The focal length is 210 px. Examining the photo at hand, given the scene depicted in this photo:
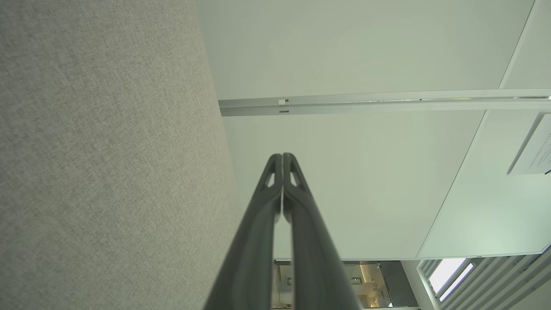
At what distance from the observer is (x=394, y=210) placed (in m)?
0.94

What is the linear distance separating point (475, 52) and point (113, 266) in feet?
3.10

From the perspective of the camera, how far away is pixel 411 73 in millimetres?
644

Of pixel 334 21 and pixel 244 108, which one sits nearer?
pixel 334 21

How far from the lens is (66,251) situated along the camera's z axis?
0.13 metres

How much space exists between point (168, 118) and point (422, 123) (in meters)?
0.78

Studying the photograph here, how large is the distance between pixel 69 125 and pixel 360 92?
2.343ft

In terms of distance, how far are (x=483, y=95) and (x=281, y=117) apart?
65.3 centimetres

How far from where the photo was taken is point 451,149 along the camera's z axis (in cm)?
75.2

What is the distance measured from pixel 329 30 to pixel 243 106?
1.203 feet

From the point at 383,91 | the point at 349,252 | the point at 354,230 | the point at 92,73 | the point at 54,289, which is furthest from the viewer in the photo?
the point at 349,252

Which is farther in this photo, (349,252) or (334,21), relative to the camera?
(349,252)

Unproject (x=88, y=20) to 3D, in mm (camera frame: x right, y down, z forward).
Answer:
(-137, -92, 144)

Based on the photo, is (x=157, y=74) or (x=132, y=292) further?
(x=157, y=74)

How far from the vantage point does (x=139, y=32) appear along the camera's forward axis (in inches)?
7.72

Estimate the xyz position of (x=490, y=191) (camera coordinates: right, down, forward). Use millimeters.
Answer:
(914, 189, 854)

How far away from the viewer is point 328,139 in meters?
0.78

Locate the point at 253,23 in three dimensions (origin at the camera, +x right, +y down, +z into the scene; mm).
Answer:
(-66, -368, 613)

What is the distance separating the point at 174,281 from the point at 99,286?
10.7 centimetres

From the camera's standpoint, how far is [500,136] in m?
0.74

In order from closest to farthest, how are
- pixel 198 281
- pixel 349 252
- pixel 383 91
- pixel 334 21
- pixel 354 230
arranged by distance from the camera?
pixel 198 281 → pixel 334 21 → pixel 383 91 → pixel 354 230 → pixel 349 252

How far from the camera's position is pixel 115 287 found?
166 mm

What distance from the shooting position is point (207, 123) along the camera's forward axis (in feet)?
1.14
